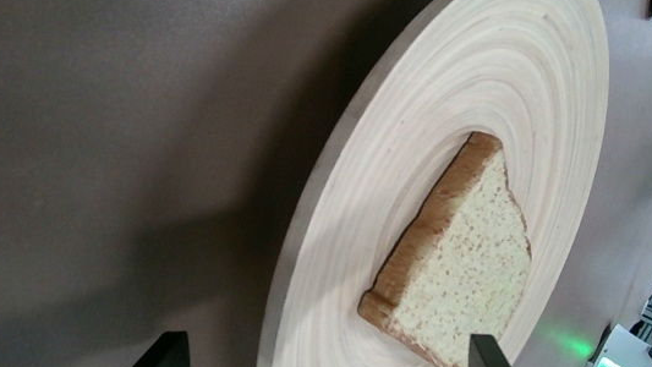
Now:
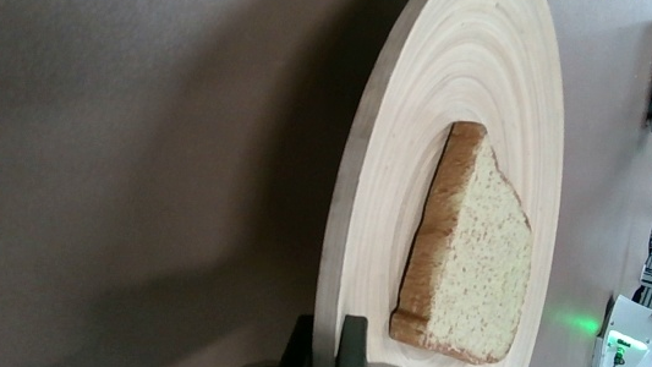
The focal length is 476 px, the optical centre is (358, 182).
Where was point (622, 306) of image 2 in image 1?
[618, 336]
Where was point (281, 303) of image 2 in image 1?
hidden
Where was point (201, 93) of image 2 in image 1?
[266, 49]
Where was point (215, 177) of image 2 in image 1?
[265, 130]
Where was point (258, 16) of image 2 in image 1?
out of view
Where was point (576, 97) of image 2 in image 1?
[610, 118]
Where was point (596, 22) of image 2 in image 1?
[642, 47]
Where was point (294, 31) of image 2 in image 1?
[358, 5]
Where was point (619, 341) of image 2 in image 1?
out of view
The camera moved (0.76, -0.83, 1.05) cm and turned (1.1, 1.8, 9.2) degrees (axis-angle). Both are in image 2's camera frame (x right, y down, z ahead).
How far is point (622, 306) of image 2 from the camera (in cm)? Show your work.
In image 1: (618, 336)
Lens distortion: small
Corrected for the turn = (618, 336) rotated by (-1.1, -1.8, -9.2) degrees = (622, 301)
Shift in y = 301 - 306 = -5 px, too small to triangulate
Estimated depth ≈ 110.2 cm
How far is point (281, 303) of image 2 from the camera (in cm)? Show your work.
In image 1: hidden, so can't triangulate
Estimated depth ≈ 20.6 cm
